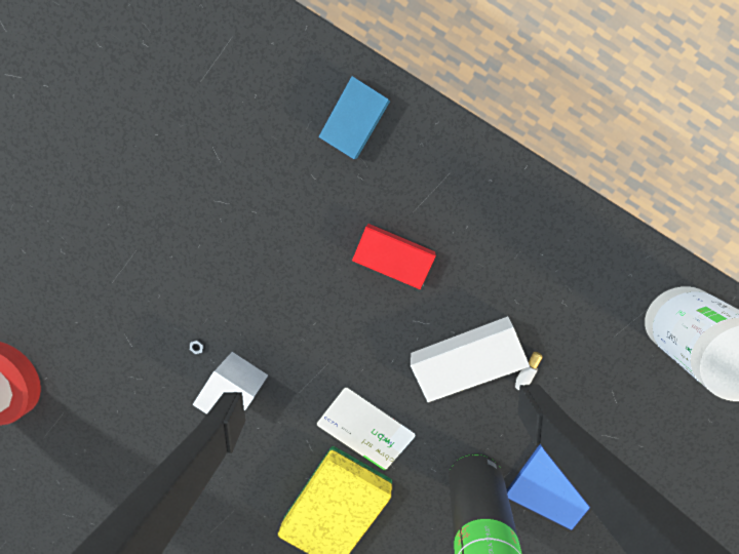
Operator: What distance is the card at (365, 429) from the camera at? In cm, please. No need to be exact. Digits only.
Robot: 48
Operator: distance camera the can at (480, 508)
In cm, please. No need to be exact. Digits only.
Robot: 40
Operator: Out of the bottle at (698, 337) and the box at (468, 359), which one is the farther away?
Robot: box
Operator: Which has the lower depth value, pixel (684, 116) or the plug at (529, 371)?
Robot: plug at (529, 371)
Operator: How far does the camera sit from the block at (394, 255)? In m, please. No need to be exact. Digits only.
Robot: 0.41
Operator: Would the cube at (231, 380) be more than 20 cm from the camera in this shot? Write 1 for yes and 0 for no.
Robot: 1
